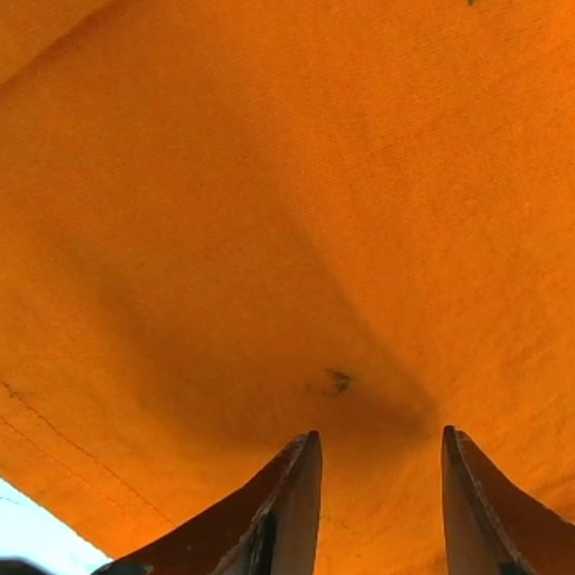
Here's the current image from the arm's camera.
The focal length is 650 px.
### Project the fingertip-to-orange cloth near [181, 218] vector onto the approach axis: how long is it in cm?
2.0 cm.

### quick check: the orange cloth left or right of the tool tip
Left.

